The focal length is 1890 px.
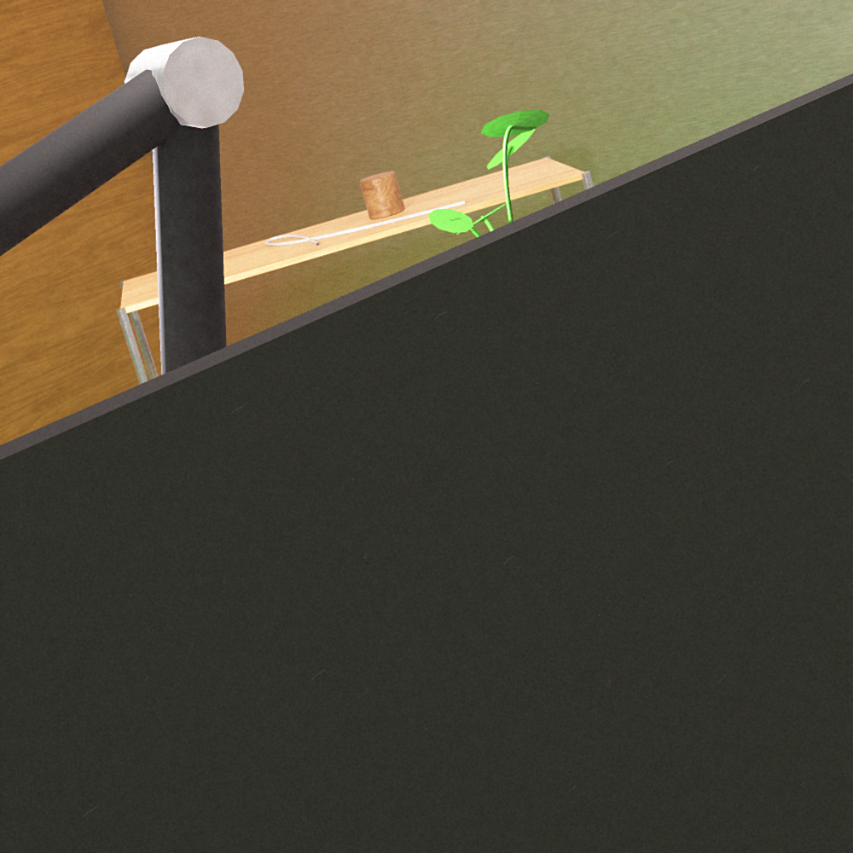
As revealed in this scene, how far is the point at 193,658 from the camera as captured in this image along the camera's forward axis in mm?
659

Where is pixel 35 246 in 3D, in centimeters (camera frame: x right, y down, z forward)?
(-110.9, -50.9, 535.5)

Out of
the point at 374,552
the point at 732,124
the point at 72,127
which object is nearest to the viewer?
the point at 374,552

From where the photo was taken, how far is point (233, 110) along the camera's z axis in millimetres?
1340

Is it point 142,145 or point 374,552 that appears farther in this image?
point 142,145

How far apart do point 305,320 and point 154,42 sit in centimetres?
501.2

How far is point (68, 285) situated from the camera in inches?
214.27

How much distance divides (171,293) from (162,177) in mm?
83

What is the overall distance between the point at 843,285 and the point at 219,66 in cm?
57.8

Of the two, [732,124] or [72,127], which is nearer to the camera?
[72,127]

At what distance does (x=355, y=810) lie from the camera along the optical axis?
27.88 inches

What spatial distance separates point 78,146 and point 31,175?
1.64 inches

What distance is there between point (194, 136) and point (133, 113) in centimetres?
5.3

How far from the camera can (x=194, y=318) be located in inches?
53.10

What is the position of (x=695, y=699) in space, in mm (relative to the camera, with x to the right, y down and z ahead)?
(120, 121, 839)

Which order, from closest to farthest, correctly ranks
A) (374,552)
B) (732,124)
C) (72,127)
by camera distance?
(374,552) → (72,127) → (732,124)

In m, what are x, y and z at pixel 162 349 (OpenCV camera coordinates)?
(-0.191, -0.056, 1.363)

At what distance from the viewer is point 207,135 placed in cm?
134.3

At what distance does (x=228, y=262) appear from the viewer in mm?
2897

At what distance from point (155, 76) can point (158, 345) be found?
174.19 inches

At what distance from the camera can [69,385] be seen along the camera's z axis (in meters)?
5.426

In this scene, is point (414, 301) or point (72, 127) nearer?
point (414, 301)

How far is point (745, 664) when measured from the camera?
0.862 meters
